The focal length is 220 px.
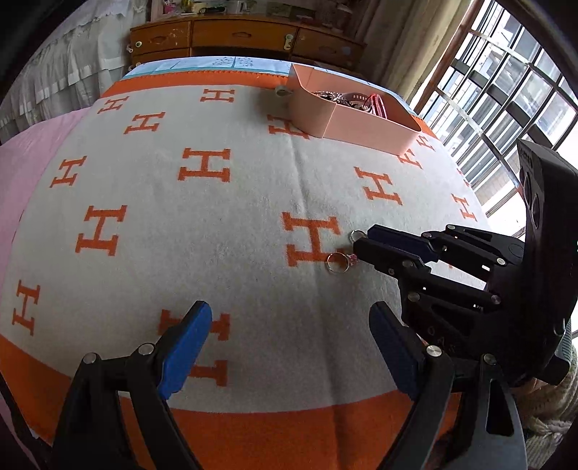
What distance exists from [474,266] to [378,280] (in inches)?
3.05

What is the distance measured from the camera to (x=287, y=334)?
0.423ft

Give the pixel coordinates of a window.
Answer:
(505, 90)

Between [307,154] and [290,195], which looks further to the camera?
[307,154]

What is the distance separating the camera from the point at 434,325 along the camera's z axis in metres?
0.087

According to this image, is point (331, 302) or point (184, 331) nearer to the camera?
point (184, 331)

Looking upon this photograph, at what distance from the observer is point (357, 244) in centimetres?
15.9

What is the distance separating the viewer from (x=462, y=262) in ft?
0.404

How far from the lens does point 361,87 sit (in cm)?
27.5

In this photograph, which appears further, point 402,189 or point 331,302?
point 402,189

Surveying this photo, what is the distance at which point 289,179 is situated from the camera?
7.41 inches

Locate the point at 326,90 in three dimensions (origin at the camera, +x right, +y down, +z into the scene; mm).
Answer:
(61, -241, 282)

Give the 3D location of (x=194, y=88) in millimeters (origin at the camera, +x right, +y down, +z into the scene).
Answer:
(-136, -229, 245)

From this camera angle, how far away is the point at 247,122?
21.9 cm

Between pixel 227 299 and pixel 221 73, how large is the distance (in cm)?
36.4

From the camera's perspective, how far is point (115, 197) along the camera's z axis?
0.144 m

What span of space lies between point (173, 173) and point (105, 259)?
91 millimetres

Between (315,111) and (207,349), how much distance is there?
9.20 inches
